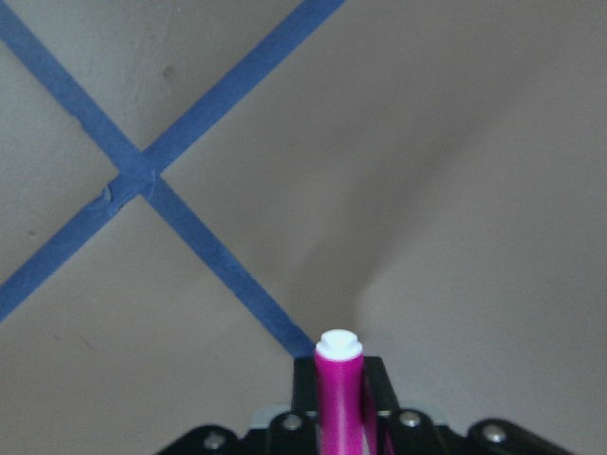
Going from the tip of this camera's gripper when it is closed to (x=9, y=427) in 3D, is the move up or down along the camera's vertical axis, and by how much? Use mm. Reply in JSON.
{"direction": "down", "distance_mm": 22}

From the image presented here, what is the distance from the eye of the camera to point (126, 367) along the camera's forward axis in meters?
0.171

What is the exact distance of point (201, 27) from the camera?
153mm

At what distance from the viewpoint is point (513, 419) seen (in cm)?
17.3

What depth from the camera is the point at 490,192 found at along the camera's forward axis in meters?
0.161

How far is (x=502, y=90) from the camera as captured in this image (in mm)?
155

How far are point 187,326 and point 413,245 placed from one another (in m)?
0.091

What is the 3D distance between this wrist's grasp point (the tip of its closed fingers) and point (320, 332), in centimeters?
2.0

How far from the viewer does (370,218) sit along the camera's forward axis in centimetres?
16.2

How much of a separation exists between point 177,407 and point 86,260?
2.63 inches

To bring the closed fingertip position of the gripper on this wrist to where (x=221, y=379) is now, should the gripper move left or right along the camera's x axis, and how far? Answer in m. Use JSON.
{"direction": "left", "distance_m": 0.044}

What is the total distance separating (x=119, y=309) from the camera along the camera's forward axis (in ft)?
0.549

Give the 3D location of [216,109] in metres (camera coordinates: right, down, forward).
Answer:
(-0.032, -0.042, 0.157)

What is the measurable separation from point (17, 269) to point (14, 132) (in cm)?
5.1

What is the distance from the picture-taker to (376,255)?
0.164 meters

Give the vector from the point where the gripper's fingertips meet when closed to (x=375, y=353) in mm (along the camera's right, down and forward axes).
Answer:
(15, -9, 9)

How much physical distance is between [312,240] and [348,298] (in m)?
0.026

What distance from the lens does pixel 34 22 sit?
0.502ft

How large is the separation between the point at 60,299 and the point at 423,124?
150mm

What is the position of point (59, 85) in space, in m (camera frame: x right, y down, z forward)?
(-0.087, -0.050, 0.156)

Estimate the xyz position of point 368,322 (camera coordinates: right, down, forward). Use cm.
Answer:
(2.4, 3.6, 16.8)

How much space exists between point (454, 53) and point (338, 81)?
4.2cm
